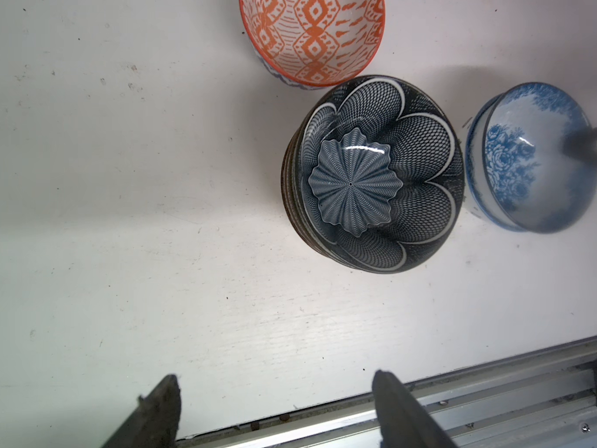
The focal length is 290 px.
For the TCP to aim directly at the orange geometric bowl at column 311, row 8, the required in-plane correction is 2.7 centimeters to the right and 13.0 centimeters up.
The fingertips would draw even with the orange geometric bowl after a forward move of 25.8 centimeters.
